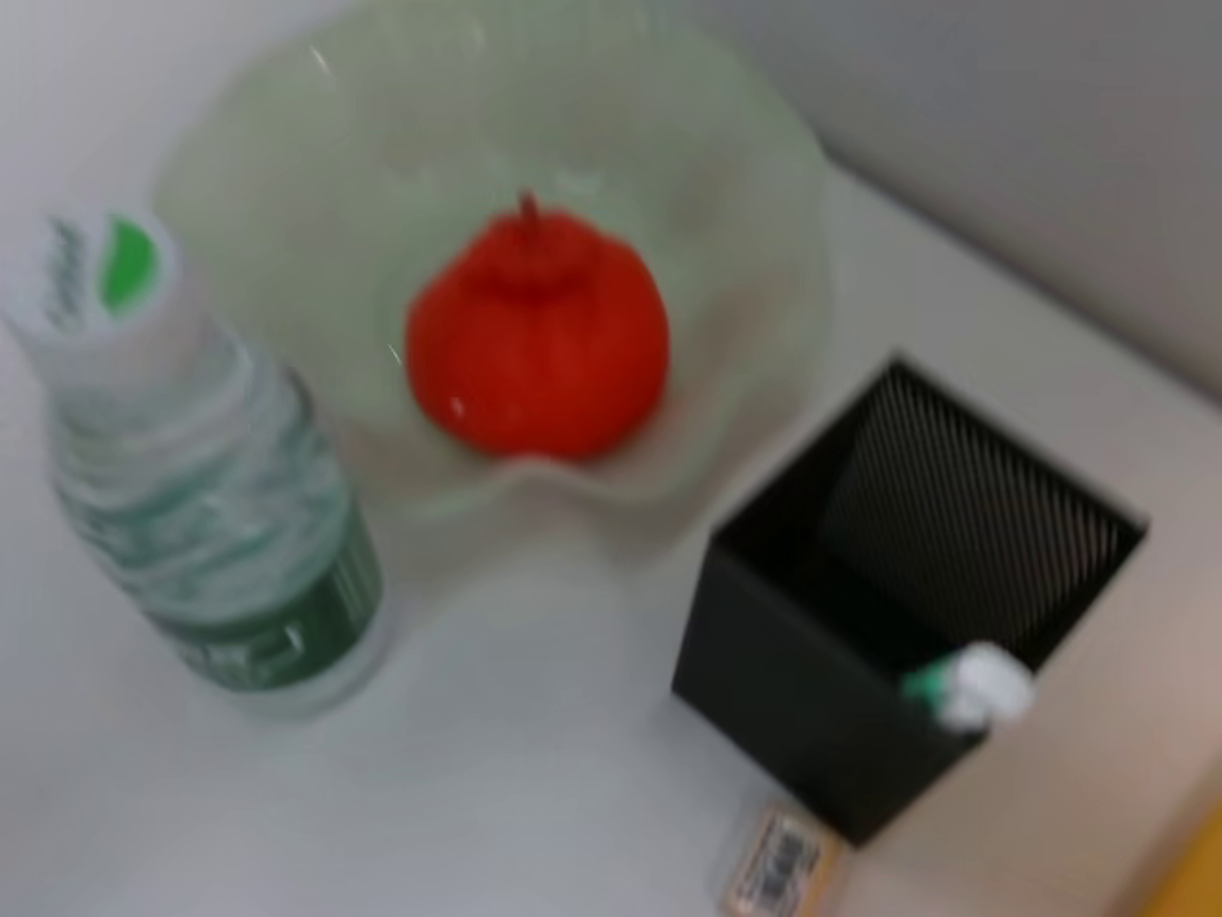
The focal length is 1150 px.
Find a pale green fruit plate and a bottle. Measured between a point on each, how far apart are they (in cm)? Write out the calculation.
Pale green fruit plate: at (363, 151), depth ≈ 42.4 cm
Bottle: at (201, 486), depth ≈ 23.9 cm
Gap in the image plane ≈ 11.8 cm
Depth gap = 42.4 − 23.9 = 18.5 cm
Total distance = √(gap in the image plane² + depth gap²) = √(11.8² + 18.5²) = 21.9 cm
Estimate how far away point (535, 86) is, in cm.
43.5
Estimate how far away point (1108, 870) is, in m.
0.329
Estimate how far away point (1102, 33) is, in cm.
34.9
